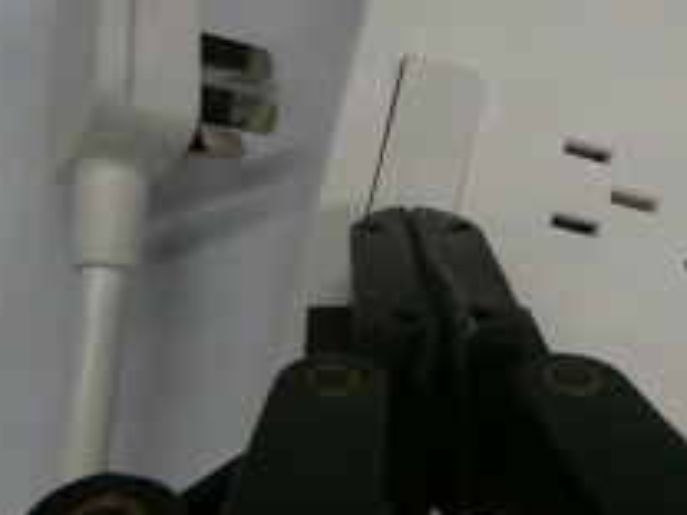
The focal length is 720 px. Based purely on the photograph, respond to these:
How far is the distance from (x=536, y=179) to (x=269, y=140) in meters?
0.053

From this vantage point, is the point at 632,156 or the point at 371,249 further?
the point at 632,156

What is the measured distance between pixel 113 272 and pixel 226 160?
3.8 centimetres

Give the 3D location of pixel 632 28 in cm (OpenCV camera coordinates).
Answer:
(5.0, -3.9, 12.2)

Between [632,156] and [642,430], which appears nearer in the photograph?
[642,430]

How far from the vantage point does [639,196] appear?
4.62 inches

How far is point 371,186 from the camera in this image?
115mm

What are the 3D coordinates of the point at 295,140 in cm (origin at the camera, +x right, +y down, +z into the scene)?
(-0.9, -2.3, 14.1)

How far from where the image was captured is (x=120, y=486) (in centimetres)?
6.3

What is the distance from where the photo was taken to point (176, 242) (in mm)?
136

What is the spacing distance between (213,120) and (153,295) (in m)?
0.036

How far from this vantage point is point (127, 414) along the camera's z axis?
0.131m

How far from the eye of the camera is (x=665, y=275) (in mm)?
115

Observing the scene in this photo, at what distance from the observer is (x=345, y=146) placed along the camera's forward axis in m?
0.116

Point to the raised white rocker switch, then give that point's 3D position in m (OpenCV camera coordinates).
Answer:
(431,130), at (0.014, -0.021, 0.117)

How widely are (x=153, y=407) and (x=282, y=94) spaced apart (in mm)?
65

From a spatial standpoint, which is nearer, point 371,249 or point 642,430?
point 642,430

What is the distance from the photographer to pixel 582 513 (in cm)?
5.9
